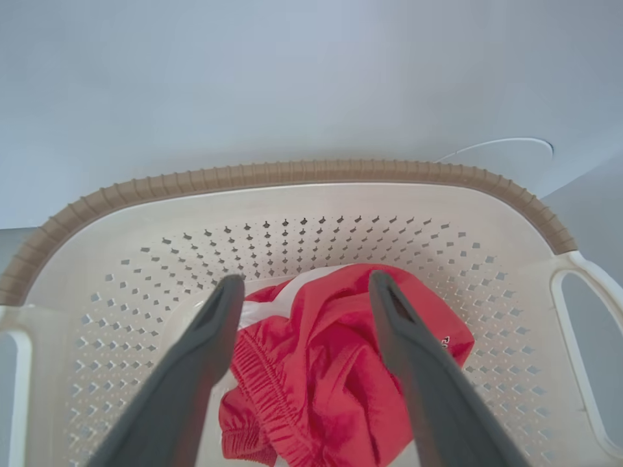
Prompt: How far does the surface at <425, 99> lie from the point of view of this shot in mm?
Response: 183 mm

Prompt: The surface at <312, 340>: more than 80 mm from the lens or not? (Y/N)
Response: Y

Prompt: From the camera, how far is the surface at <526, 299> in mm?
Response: 200 mm

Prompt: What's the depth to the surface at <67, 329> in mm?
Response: 163 mm

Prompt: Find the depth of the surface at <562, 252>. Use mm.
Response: 180 mm

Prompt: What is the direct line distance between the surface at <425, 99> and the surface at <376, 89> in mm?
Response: 29 mm

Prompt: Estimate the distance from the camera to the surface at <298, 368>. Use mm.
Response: 179 mm

